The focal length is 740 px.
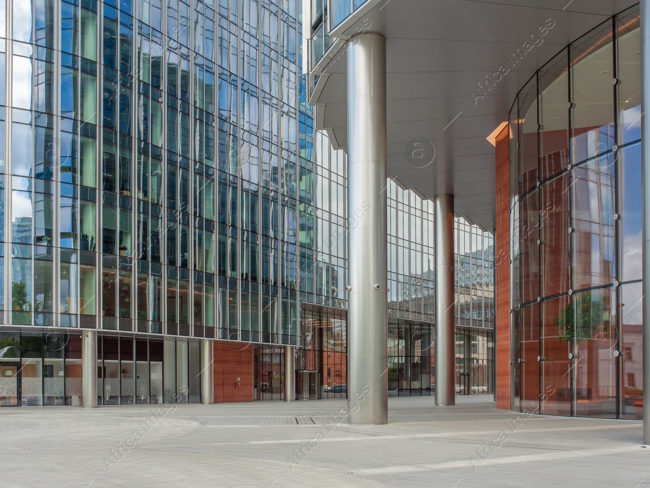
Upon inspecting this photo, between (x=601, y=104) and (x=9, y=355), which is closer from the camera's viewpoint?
(x=601, y=104)

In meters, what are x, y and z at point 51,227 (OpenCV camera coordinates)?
(-11.04, -0.68, 29.83)

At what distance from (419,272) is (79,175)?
127 feet

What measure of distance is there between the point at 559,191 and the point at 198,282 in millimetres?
22936

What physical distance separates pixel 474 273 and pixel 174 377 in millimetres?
40927

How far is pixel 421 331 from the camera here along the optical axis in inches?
2631

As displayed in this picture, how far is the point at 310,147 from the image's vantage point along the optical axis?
4900 centimetres

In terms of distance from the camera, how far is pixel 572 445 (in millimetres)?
11319

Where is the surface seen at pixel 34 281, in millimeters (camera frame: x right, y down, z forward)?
(-11550, 1473, 29301)

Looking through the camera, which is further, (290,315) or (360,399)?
(290,315)

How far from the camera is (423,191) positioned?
104 ft

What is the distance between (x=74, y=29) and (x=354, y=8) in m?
18.6

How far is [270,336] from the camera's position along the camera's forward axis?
1729 inches

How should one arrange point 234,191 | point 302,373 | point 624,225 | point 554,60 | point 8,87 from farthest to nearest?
1. point 302,373
2. point 234,191
3. point 8,87
4. point 554,60
5. point 624,225

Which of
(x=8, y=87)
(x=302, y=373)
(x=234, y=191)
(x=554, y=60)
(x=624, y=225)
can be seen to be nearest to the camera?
(x=624, y=225)

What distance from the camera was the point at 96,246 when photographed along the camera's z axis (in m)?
31.2

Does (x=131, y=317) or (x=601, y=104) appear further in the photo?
(x=131, y=317)

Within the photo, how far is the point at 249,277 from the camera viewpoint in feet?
137

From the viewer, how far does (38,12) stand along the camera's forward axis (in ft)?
99.6

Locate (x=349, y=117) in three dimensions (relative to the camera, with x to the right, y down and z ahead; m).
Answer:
(0.57, -2.94, 17.08)

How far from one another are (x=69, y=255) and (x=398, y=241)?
3545 centimetres

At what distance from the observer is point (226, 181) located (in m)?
39.9

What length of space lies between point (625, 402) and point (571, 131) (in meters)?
6.54
